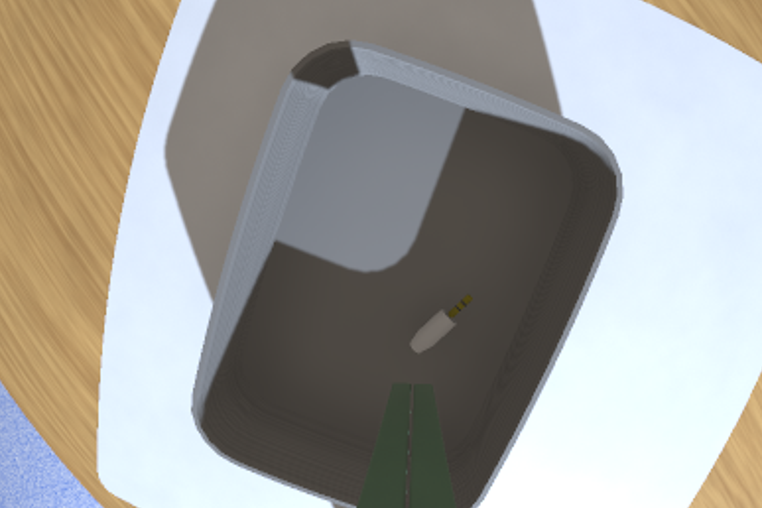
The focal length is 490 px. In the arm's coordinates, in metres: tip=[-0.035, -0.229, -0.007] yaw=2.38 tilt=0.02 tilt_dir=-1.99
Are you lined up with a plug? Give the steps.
Plug: pixel (438, 327)
Spot straight below the gripper: (416, 329)
Offset right in the picture ≈ 0.009 m
Offset up in the picture ≈ 0.005 m
Picture right, in the arm's axes = (cos(yaw), sin(yaw)) = (cos(2.38), sin(2.38)) = (-0.724, 0.690)
Picture up, in the arm's axes = (-sin(yaw), cos(yaw)) = (-0.690, -0.724)
Move = offset right × picture right + offset up × picture up = 0.009 × (-0.724, 0.690) + 0.005 × (-0.690, -0.724) = (-0.010, 0.003) m
New position = tip + move = (-0.035, -0.229) + (-0.010, 0.003) = (-0.045, -0.226) m
Distance to move = √((-0.010)² + 0.003²) = 0.010 m
Lined up (within 0.02 m)? 0.010 < 0.02, so yes
